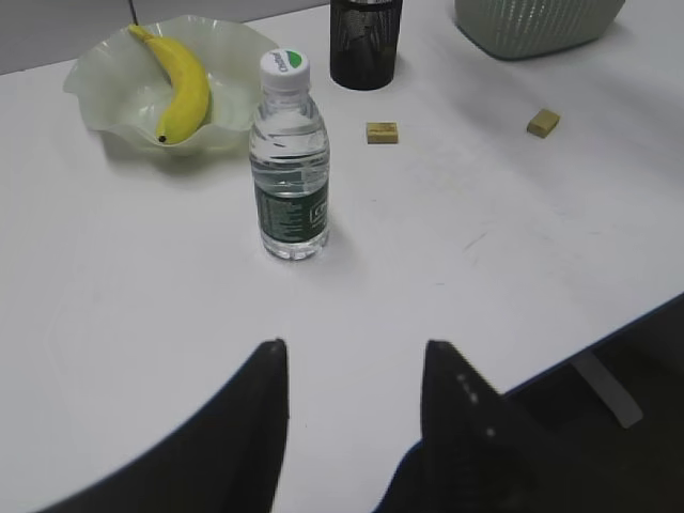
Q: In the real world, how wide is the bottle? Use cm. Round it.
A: 6
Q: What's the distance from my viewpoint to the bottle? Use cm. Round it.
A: 37
